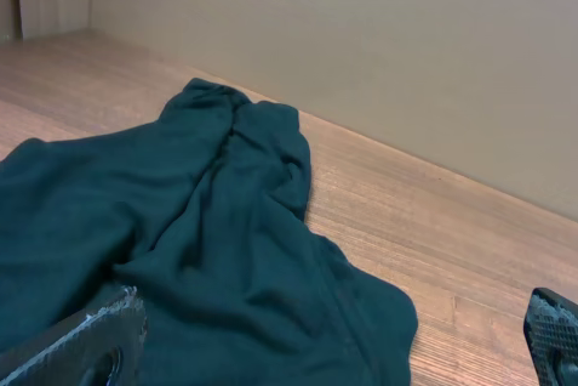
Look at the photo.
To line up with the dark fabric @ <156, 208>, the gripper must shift left.
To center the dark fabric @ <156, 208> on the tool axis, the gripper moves 5.6 inches left and 3.6 inches down.
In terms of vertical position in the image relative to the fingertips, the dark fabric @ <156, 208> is further up.
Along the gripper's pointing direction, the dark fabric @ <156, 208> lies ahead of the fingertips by 7.5 inches.
